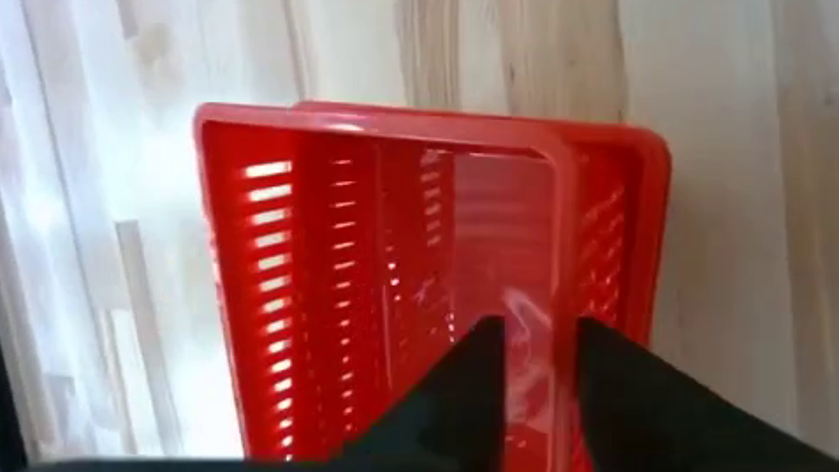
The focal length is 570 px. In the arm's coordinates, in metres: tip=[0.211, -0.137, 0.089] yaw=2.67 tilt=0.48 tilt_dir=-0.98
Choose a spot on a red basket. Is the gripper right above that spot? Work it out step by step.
Red basket: pixel (407, 221)
Where the gripper would land: (638, 263)
Error right in the picture ≈ -0.071 m
Error up in the picture ≈ 0.016 m
Picture right, in the arm's axes = (cos(yaw), sin(yaw)) = (cos(2.67), sin(2.67)) = (-0.891, 0.454)
Picture up, in the arm's axes = (-sin(yaw), cos(yaw)) = (-0.454, -0.891)
Move = error right × picture right + error up × picture up = -0.071 × (-0.891, 0.454) + 0.016 × (-0.454, -0.891) = (0.056, -0.046) m
Target = tip + move = (0.211, -0.137) + (0.056, -0.046) = (0.267, -0.183) m
Length of the move = √(0.056² + (-0.046)²) = 0.072 m
Lined up (within 0.02 m)? 0.072 ≥ 0.02, so no
